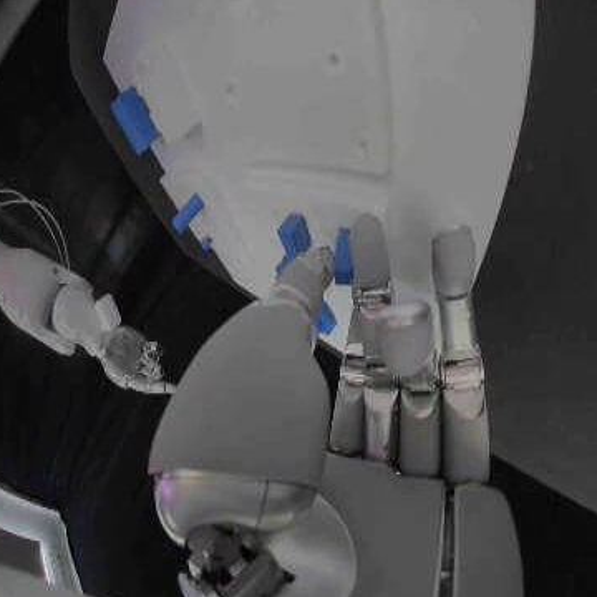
Q: Say the depth of the board located at (340, 78).
A: 7.7 cm
Q: I wonder if pixel (377, 77) is further away from the camera than pixel (496, 304).
A: no
Q: In this picture, how far from the camera is pixel (368, 108)?
A: 7.9 cm
Q: Find how much deeper pixel (254, 171) is than pixel (364, 78) in this image.
A: 9.1 cm
Q: Give me the range from the camera to pixel (435, 173).
A: 8.4 cm
Q: I want to know how far pixel (478, 226) is from the camera.
A: 8.3 cm
Q: How far does the board located at (340, 78) sit from pixel (368, 108)?
A: 1.6 cm
